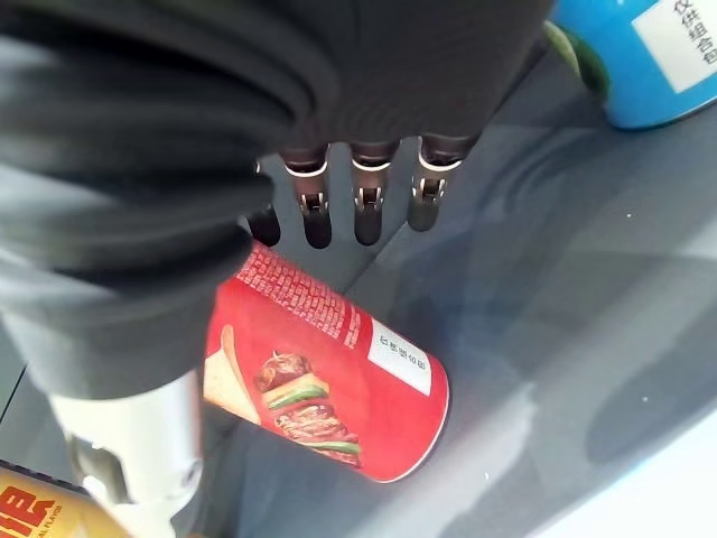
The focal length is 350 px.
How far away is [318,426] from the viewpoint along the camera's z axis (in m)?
0.12

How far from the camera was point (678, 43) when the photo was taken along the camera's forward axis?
0.11 metres

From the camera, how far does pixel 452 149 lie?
10.4 centimetres

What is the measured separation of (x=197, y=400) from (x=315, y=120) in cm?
5.4

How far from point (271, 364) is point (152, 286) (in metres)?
0.06

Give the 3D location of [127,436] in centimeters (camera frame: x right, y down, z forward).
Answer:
(-3.2, 2.3, 5.3)

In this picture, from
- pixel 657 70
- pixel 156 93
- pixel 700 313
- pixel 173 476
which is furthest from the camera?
pixel 657 70

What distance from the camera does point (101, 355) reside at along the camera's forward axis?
47mm

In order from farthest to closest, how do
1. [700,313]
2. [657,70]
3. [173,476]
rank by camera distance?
[657,70] → [700,313] → [173,476]

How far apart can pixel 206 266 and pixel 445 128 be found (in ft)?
0.18

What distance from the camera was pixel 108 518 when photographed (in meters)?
0.18

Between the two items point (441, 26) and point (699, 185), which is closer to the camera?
point (441, 26)

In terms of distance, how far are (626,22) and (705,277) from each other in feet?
0.28

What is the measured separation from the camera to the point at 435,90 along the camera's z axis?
6.3cm

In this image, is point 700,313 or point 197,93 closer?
point 197,93

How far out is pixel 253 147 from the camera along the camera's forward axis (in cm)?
5.4

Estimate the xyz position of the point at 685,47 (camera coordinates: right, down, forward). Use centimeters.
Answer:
(10.7, -7.5, 10.7)

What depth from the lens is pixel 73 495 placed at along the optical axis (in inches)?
6.92

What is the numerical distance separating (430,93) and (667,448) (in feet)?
0.29

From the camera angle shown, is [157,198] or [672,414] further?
[672,414]

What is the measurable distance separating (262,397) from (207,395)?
17 mm

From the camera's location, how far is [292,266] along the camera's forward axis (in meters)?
0.12

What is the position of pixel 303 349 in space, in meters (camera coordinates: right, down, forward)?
(-0.012, 0.019, 0.109)
